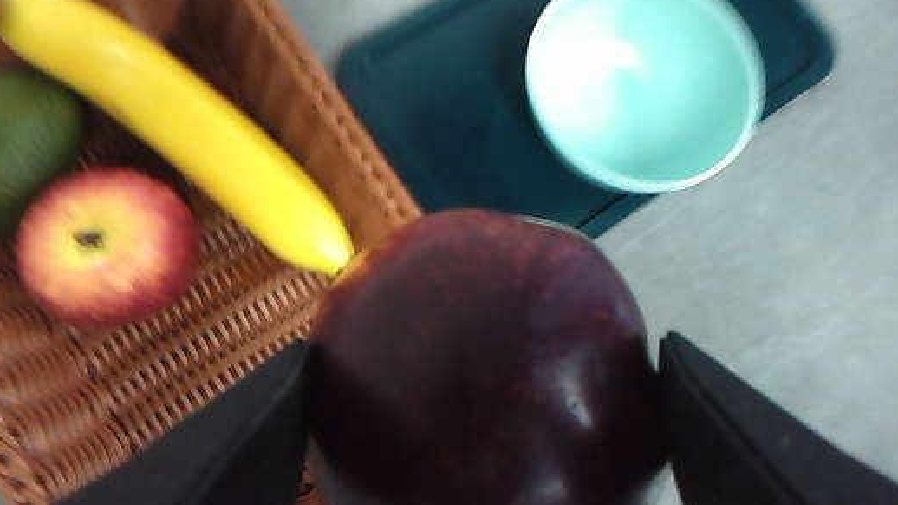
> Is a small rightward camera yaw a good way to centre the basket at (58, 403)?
No
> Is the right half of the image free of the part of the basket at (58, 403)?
Yes
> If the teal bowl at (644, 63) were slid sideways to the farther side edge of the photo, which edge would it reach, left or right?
Left
